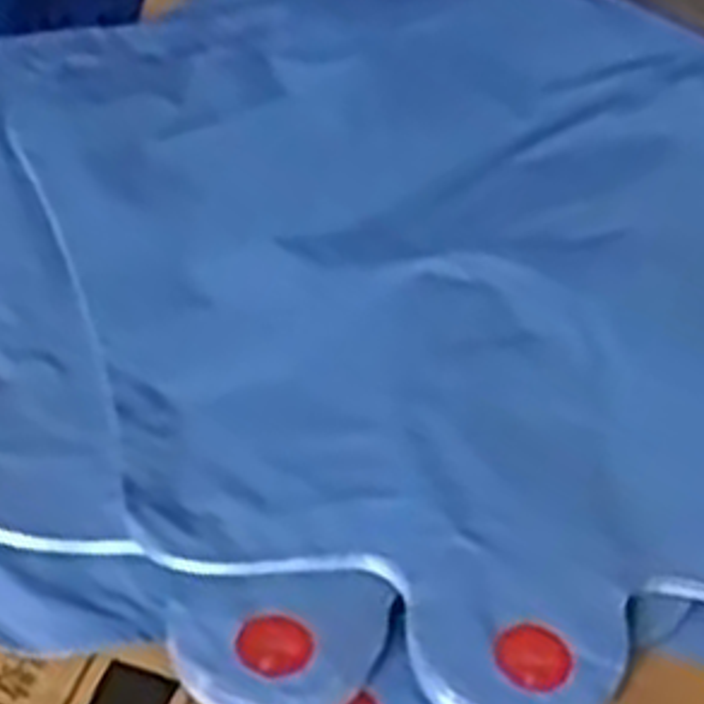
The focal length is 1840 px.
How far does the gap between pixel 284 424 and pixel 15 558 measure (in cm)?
6.6

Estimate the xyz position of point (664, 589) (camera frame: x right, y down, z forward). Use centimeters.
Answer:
(6.5, 5.0, 38.7)

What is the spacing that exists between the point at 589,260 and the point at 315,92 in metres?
0.10

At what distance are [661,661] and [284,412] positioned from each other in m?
0.10

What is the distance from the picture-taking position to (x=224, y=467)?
39.8 centimetres

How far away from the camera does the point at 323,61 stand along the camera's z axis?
513 mm

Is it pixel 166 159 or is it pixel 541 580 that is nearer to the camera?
pixel 541 580

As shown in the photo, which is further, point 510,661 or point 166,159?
point 166,159

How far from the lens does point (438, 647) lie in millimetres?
363

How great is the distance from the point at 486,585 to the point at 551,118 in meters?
0.17

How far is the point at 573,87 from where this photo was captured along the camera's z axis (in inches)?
20.32

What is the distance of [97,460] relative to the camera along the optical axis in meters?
0.40

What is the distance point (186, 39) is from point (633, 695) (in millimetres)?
236

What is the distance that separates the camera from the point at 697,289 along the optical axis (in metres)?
0.45

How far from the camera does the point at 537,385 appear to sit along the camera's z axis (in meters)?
0.42

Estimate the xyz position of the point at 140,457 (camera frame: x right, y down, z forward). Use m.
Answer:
(-0.047, 0.023, 0.402)

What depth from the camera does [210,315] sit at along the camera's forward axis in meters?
0.43

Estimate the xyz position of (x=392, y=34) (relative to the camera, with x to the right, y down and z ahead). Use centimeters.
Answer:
(1.1, -8.9, 52.3)

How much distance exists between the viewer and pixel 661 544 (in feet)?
1.29
